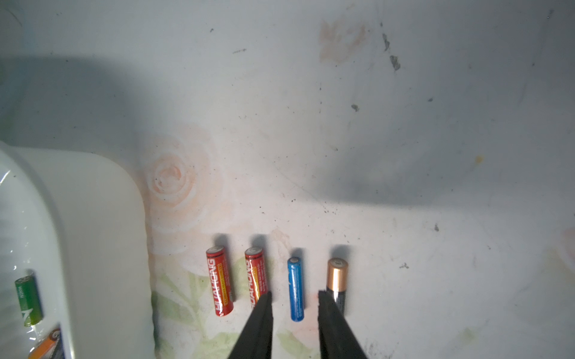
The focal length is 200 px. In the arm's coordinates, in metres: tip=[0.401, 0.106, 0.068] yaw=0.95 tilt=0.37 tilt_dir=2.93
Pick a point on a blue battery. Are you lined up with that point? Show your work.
Blue battery: pixel (294, 263)
Where the gripper would land: (300, 246)
Offset right in the image ≈ -0.004 m
Offset up in the image ≈ -0.009 m
Image right, in the arm's axes = (cos(yaw), sin(yaw)) = (cos(0.95), sin(0.95)) = (0.582, 0.813)
Image up, in the arm's axes = (-sin(yaw), cos(yaw)) = (-0.813, 0.582)
Move = offset right · image right + offset up · image up = -0.004 · (0.582, 0.813) + (-0.009) · (-0.813, 0.582) = (0.005, -0.008) m
New position = tip + move = (0.401, 0.106) + (0.005, -0.008) = (0.406, 0.098) m
Distance to move = √(0.005² + (-0.008)²) = 0.009 m
Lined up (within 0.02 m)? 0.009 < 0.02, so yes
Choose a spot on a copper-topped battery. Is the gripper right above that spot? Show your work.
Copper-topped battery: pixel (336, 263)
Where the gripper would land: (300, 246)
Offset right in the image ≈ 0.025 m
Offset up in the image ≈ -0.006 m
Image right, in the arm's axes = (cos(yaw), sin(yaw)) = (cos(0.95), sin(0.95)) = (0.582, 0.813)
Image up, in the arm's axes = (-sin(yaw), cos(yaw)) = (-0.813, 0.582)
Move = offset right · image right + offset up · image up = 0.025 · (0.582, 0.813) + (-0.006) · (-0.813, 0.582) = (0.019, 0.017) m
New position = tip + move = (0.401, 0.106) + (0.019, 0.017) = (0.420, 0.123) m
Distance to move = √(0.019² + 0.017²) = 0.025 m
Lined up (within 0.02 m)? 0.025 ≥ 0.02, so no
